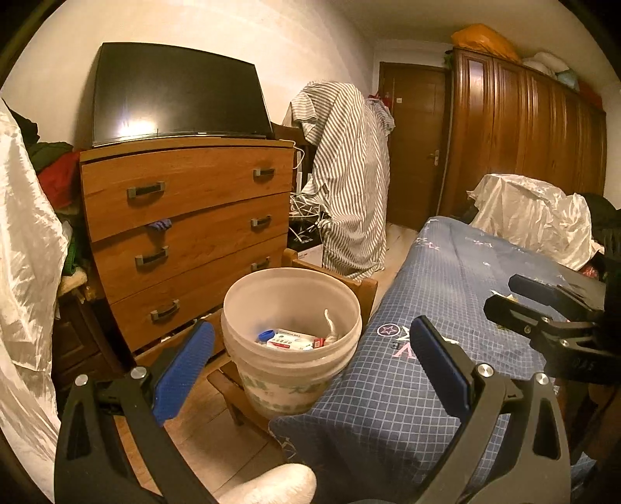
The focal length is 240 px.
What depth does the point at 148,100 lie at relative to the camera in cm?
52.6

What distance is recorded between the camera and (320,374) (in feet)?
1.024

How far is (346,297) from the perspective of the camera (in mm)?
443

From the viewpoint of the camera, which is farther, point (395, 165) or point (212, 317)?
point (395, 165)

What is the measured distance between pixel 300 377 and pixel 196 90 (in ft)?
3.312

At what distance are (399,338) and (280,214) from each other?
0.716 metres

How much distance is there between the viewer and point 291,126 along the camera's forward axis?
135.4 centimetres

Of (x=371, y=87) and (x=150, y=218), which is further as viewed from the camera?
(x=371, y=87)

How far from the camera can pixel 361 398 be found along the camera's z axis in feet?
0.861

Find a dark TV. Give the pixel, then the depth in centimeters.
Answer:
[175,92], 60.7 centimeters

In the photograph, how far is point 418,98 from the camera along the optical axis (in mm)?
2074

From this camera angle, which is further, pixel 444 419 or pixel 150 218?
pixel 150 218

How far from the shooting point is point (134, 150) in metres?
0.388

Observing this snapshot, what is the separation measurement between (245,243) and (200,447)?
719 millimetres

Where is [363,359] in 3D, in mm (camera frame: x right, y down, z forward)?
(76, 149, 326)

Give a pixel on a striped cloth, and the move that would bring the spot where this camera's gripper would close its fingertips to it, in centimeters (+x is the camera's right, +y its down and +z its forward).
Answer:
(349,175), offset (22.6, -54.0, 124.9)

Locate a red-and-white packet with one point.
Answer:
[289, 340]

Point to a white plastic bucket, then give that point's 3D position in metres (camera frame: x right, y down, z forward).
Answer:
(290, 371), at (-0.029, 0.152, 0.294)

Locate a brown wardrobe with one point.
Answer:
(524, 135)

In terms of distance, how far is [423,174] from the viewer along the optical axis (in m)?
2.383

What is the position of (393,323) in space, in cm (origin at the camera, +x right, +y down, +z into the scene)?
(14.5, 11.6, 40.0)

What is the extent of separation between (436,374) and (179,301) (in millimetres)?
734
